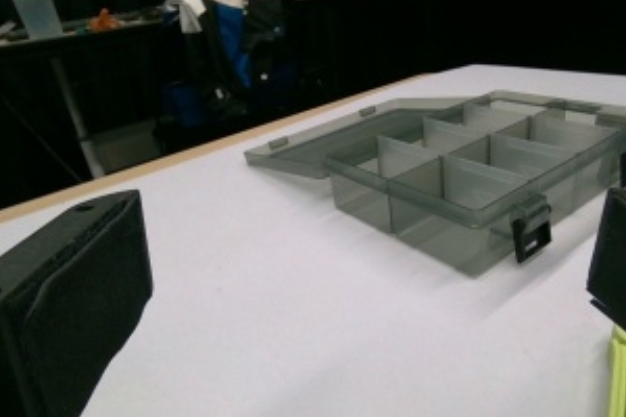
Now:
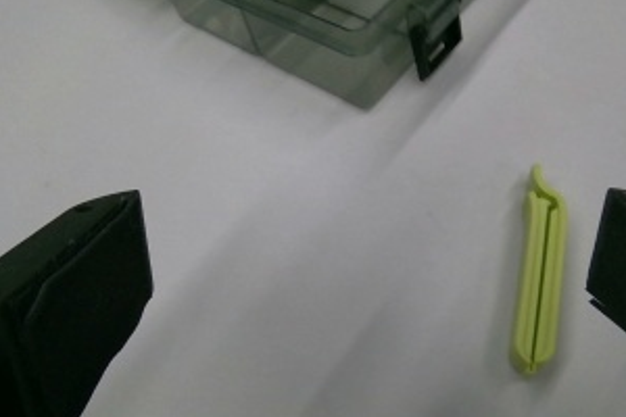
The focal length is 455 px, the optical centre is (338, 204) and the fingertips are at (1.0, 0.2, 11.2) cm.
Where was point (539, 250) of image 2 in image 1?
[624, 380]
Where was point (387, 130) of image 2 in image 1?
[490, 292]
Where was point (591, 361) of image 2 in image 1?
out of view
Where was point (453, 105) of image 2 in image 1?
[545, 282]
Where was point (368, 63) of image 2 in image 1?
[480, 243]
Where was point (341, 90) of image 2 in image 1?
[455, 261]
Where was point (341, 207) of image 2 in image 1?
[449, 337]
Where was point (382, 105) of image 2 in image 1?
[487, 276]
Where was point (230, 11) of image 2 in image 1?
[382, 201]
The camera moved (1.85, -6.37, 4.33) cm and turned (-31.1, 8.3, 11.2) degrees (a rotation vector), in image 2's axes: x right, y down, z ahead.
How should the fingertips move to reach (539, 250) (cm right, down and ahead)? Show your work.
In image 1: (624, 380)
Lens distortion: small
Corrected for the turn = (624, 380) rotated by (31.1, -8.3, -11.2) degrees = (536, 75)
Parallax in y = 75 − 250 = -175 px
Pixels from centre = 75 − 204 = -129 px
Depth = (focal length × move down − pixels from centre × move ahead) / parallax = (455 × (-6.37) − (-129) × 4.33) / (-175) = (-2898.35 − (-558.57)) / (-175) = -2339.78 / (-175) = 13.4 cm
Right of the camera = (x − centre x) × depth / focal length = (539 − 338) × 13.4 / 455 = 5.9 cm
Down from the camera = (y − centre y) × depth / focal length = (250 − 204) × 13.4 / 455 = 1.4 cm
From the fingertips = (right, down, depth) − fingertips = (5.9, 1.4, 13.4) − (1.0, 0.2, 11.2) = (4.9, 1.2, 2.2) cm
Between the fingers? no
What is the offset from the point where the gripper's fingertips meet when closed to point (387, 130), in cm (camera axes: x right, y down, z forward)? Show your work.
In image 1: (490, 292)
Lens distortion: small
Corrected for the turn = (490, 292) rotated by (31.1, -8.3, -11.2) degrees = (415, 13)
Parallax in y = 13 − 130 = -117 px
Pixels from centre = 13 − 204 = -191 px
Depth = (focal length × move down − pixels from centre × move ahead) / parallax = (455 × (-6.37) − (-191) × 4.33) / (-117) = (-2898.35 − (-827.03)) / (-117) = -2071.32 / (-117) = 17.7 cm
Right of the camera = (x − centre x) × depth / focal length = (387 − 338) × 17.7 / 455 = 1.9 cm
Down from the camera = (y − centre y) × depth / focal length = (130 − 204) × 17.7 / 455 = -2.9 cm
From the fingertips = (right, down, depth) − fingertips = (1.9, -2.9, 17.7) − (1.0, 0.2, 11.2) = (0.9, -3.1, 6.5) cm
Between the fingers? no
